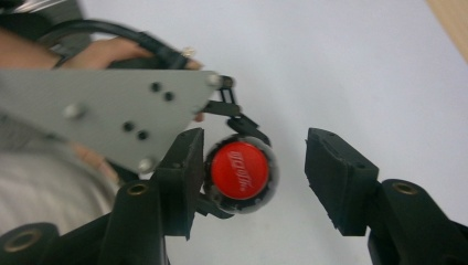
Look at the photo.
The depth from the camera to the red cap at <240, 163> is 142 millimetres.
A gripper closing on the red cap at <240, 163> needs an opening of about 34 millimetres.
